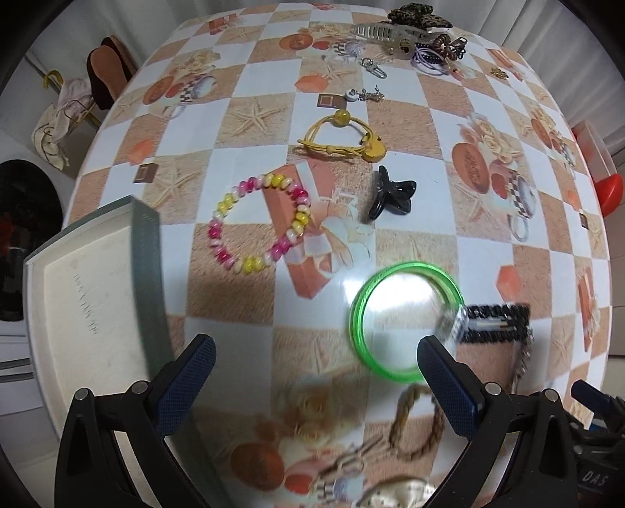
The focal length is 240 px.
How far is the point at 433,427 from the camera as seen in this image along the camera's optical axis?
13.2 cm

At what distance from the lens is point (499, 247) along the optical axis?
0.501 feet

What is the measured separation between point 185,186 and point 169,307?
9.2 cm

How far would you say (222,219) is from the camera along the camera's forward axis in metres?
0.154

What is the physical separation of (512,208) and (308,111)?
19.9cm

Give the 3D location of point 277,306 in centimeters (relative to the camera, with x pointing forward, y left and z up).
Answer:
(14.8, 2.3, -2.5)

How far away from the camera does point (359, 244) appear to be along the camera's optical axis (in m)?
0.154

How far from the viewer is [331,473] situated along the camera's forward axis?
12.8 cm

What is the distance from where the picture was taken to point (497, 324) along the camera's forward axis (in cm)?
14.2

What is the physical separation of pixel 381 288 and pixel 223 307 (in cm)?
10.2

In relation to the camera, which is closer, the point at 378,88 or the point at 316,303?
the point at 316,303

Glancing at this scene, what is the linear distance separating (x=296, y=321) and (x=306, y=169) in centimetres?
10.4

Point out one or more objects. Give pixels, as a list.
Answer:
- woven brown ring (418, 421)
- yellow hair tie (344, 139)
- pink-and-yellow bead bracelet (259, 222)
- green bangle (406, 320)
- white box lid (90, 312)

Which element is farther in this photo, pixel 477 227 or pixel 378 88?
pixel 378 88

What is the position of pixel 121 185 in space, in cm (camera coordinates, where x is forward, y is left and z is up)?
(16.1, 18.0, 7.6)

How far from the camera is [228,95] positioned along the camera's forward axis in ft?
0.581

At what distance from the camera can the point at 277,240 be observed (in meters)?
0.154

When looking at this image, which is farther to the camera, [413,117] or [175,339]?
[413,117]
